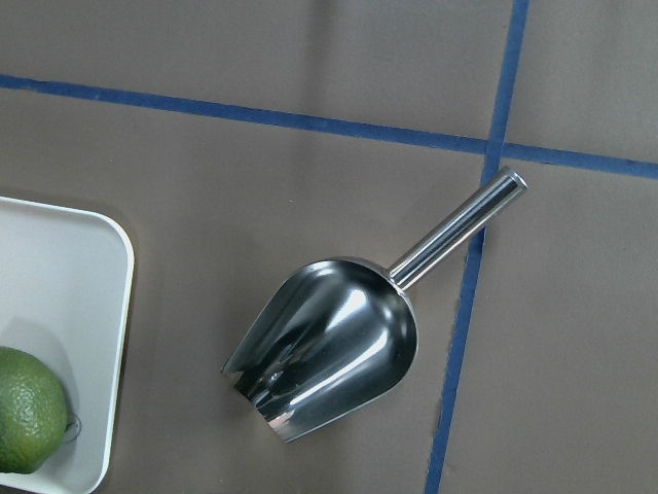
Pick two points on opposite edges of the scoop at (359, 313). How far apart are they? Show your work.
Real size ≈ 23.6 cm
Endpoints: (260, 413), (505, 167)
Size in the image = √((505 − 260)² + (413 − 167)²) = 347 px
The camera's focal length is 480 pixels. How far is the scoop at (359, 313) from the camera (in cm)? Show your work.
Distance = focal length × real size / size in the image = 480 × 23.6 / 347 = 32.6 cm
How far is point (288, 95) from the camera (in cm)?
33.7
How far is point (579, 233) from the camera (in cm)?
32.3
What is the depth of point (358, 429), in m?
0.352
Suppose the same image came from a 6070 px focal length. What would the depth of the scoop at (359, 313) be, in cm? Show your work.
Distance = focal length × real size / size in the image = 6070 × 23.6 / 347 = 412.8 cm
